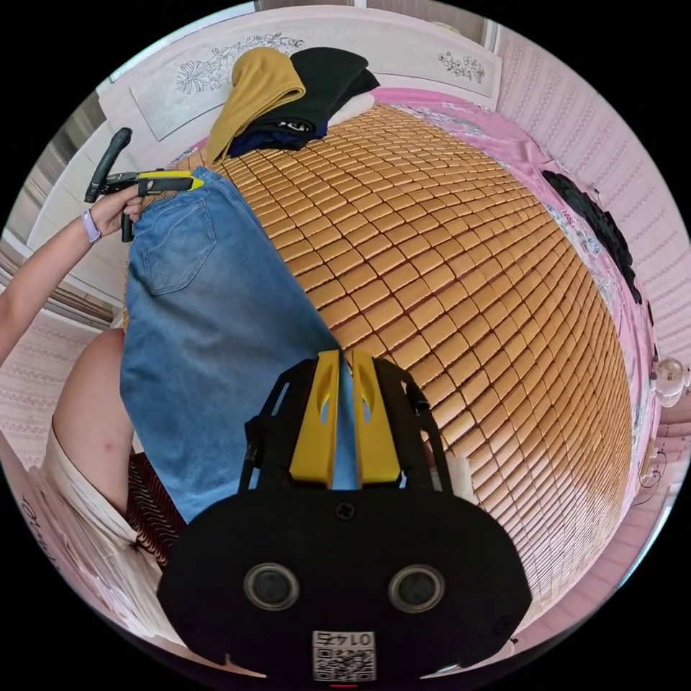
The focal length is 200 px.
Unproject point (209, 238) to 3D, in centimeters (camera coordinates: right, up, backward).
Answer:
(-22.6, 18.7, -25.6)

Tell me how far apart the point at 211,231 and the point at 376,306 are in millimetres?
304

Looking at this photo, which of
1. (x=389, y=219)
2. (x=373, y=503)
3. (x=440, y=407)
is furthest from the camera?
(x=389, y=219)

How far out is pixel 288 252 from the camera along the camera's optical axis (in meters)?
0.24

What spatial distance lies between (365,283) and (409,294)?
0.180ft

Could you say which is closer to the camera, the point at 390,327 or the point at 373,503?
the point at 373,503

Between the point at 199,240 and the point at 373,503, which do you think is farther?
the point at 199,240

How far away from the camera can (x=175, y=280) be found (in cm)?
24.3

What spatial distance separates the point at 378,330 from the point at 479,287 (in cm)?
15.8

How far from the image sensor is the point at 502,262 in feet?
0.77

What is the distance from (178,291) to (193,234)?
0.389 feet

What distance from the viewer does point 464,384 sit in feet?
0.69

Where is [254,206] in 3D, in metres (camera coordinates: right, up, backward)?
(-0.152, 0.241, -0.261)

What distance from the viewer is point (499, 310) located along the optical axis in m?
0.22

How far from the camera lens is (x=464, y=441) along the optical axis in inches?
7.78

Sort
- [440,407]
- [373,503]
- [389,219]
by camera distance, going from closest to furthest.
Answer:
[373,503] → [440,407] → [389,219]

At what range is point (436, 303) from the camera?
0.738 feet

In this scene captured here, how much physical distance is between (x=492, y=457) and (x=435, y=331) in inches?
7.04

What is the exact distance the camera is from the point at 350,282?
0.754ft

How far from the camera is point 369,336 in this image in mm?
218

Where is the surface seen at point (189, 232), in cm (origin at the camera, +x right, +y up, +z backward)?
(-28.5, 21.7, -26.1)

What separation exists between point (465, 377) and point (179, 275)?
43.7 centimetres
